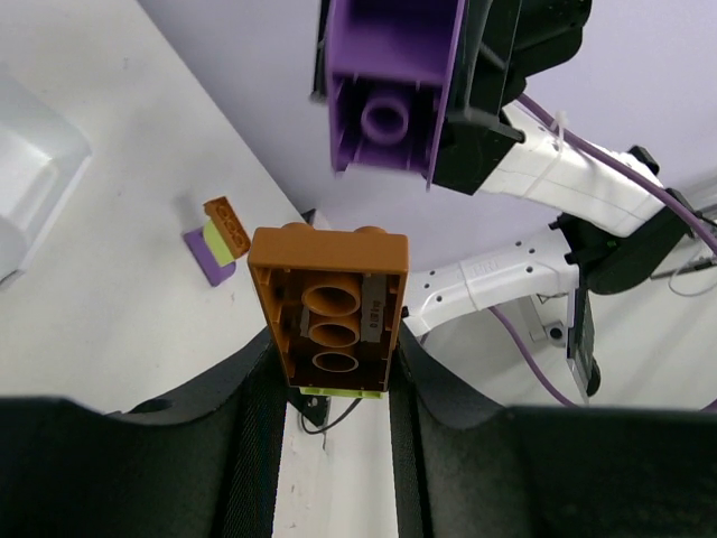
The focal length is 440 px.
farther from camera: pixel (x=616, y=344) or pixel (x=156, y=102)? pixel (x=616, y=344)
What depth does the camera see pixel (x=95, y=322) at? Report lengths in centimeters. 32.9 centimeters
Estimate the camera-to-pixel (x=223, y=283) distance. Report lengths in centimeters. 48.4 centimeters
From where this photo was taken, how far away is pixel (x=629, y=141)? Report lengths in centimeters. 69.5 centimeters
